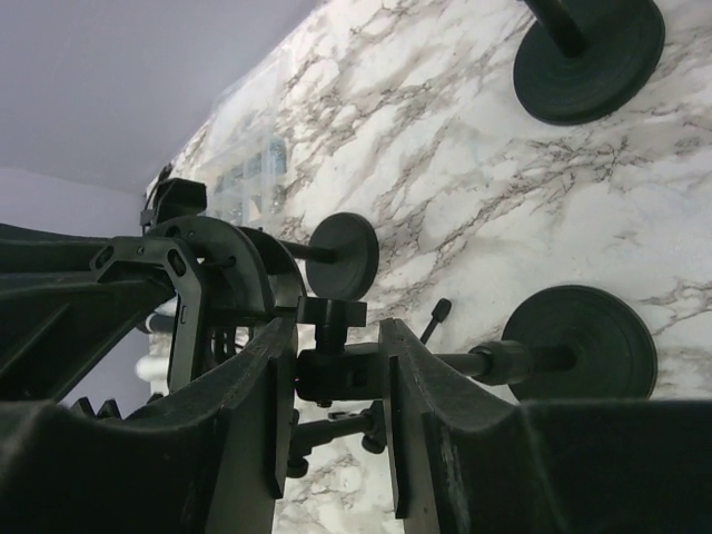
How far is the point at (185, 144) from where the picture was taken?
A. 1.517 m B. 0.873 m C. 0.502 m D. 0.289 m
B. 0.873 m
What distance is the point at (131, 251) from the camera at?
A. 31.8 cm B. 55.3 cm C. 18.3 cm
C. 18.3 cm
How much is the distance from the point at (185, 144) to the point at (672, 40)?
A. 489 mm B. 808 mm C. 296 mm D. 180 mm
B. 808 mm
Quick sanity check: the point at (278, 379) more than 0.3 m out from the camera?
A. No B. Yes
A. No
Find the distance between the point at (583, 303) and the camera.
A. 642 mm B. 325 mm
B. 325 mm
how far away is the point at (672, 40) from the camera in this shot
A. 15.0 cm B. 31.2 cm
B. 31.2 cm
